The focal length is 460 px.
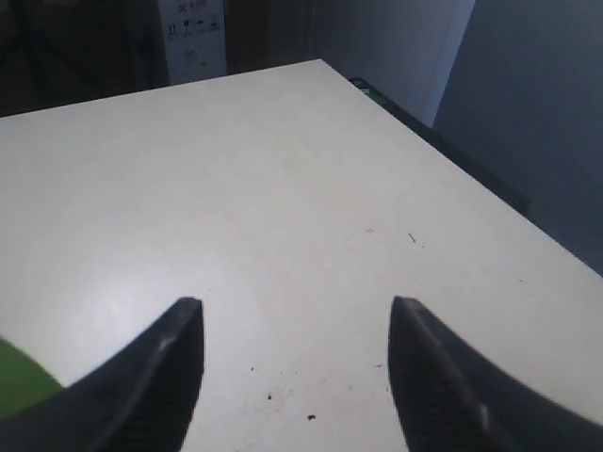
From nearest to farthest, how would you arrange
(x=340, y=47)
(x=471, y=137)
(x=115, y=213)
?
1. (x=115, y=213)
2. (x=471, y=137)
3. (x=340, y=47)

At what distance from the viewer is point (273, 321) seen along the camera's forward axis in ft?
1.446

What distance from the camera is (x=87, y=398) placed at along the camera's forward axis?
0.237 feet

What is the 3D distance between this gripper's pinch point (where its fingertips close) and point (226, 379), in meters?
0.304

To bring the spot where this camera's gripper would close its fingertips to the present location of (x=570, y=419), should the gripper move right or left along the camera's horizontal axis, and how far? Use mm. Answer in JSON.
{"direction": "right", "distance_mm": 40}

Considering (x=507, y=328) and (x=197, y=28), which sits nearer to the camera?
(x=507, y=328)

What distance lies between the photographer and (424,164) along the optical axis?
65.3 centimetres

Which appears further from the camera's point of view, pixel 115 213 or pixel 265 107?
pixel 265 107

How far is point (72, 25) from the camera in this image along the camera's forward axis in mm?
1653

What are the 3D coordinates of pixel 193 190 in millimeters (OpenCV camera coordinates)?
(-131, -20, 571)

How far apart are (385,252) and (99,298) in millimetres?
299

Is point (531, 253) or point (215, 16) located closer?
point (531, 253)

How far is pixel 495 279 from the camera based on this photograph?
0.504m

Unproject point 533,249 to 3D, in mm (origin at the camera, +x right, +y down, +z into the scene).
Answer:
(271, 49, 544)

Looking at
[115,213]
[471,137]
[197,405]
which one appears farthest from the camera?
[471,137]

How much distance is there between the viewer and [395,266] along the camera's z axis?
0.506 meters

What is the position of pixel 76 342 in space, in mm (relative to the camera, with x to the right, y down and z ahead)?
(-196, 118, 410)

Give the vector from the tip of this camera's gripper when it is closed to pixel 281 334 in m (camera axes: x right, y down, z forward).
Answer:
(-0.017, 0.087, 0.311)

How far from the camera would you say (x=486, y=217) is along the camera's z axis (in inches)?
22.78

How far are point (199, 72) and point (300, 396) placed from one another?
1.431m

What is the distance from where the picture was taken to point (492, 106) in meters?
0.954

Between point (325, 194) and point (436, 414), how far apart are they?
503 millimetres

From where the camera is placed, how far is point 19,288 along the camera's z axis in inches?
17.55

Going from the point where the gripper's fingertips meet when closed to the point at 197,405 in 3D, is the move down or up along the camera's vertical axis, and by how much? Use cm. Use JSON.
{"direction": "down", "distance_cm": 12.8}

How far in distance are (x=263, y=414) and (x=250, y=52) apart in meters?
1.709

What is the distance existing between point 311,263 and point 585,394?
0.276 meters

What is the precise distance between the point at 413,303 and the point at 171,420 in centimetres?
6.0
